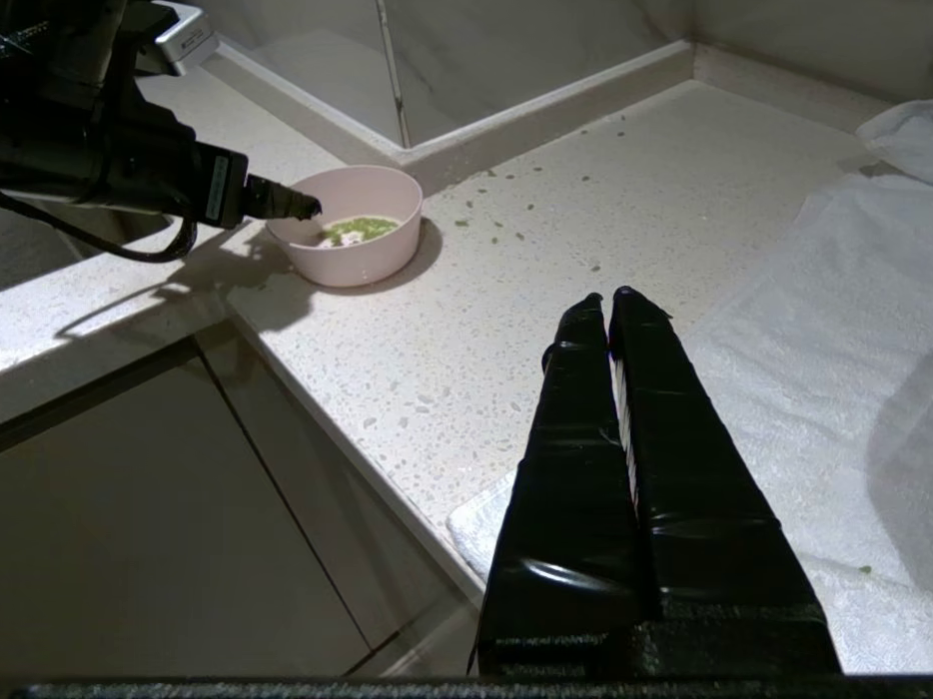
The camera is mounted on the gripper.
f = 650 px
Give me the width of the pale pink bowl, please. -> 11.8 cm
What is the depth value of the white towel seen at [852, 355]? -> 42.7 cm
